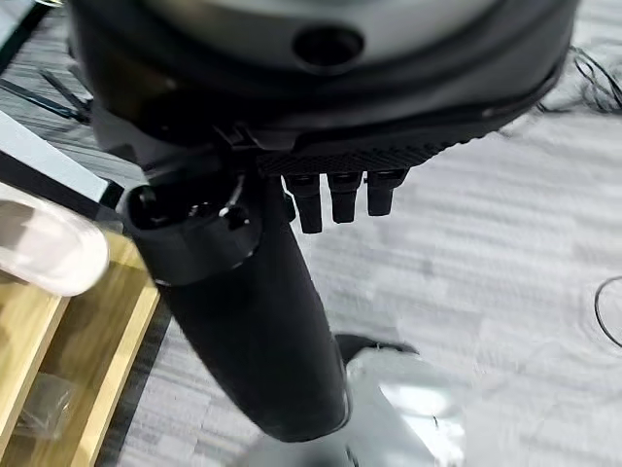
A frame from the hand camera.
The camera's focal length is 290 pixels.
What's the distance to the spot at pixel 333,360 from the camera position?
Somewhere near 8.9 cm.
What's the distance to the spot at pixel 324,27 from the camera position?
Somewhere near 4.2 cm.
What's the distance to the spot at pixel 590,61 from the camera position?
Somewhere near 72.6 cm.
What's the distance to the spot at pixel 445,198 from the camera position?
Somewhere near 68.1 cm.
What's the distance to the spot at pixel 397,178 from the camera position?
Somewhere near 11.0 cm.
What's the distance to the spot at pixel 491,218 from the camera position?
Somewhere near 65.2 cm.
